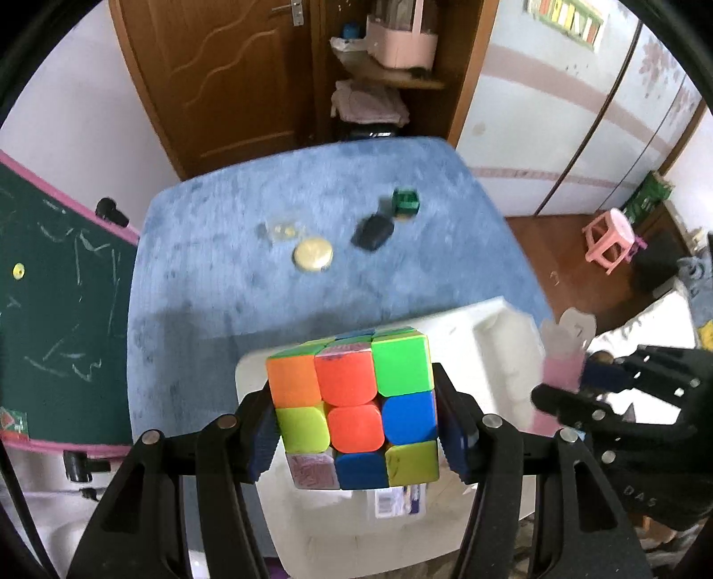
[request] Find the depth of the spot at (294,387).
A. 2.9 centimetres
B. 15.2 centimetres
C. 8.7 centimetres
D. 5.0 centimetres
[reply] C
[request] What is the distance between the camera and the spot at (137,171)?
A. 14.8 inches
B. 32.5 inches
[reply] B
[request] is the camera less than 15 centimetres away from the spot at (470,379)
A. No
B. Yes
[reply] A
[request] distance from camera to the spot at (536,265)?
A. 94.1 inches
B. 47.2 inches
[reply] B
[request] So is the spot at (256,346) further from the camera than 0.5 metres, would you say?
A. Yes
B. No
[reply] B
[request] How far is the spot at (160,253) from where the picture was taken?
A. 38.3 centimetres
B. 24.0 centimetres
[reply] A
